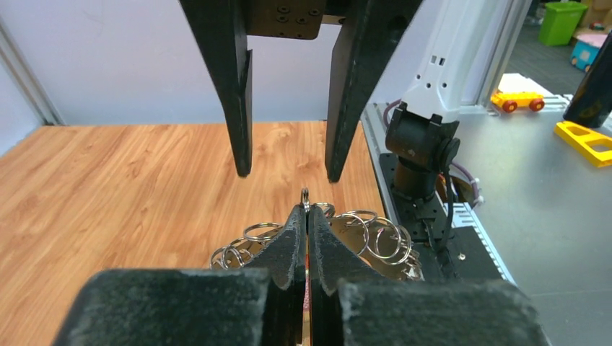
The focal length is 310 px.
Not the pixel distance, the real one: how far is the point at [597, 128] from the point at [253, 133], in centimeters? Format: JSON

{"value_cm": 71.6}

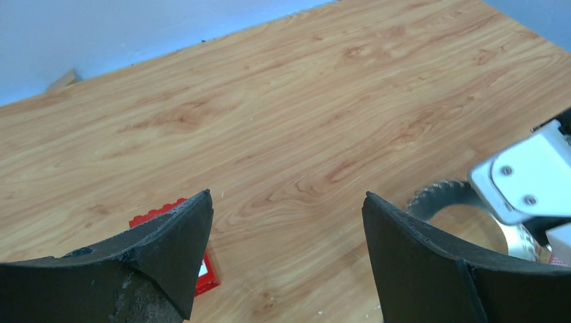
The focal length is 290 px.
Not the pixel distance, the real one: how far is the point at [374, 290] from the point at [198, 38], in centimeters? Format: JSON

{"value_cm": 50.3}

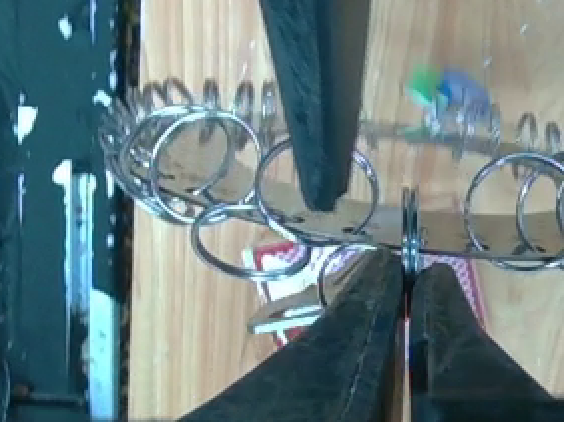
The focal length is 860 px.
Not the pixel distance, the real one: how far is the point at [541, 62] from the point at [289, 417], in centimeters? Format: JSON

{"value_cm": 30.3}

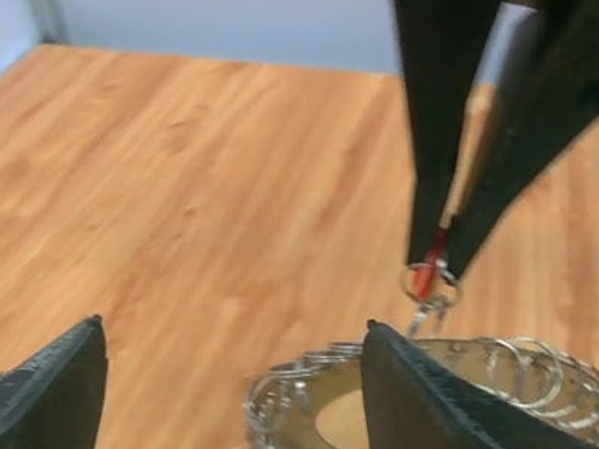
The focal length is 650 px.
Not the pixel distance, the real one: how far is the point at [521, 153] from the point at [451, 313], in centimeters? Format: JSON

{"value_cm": 31.2}

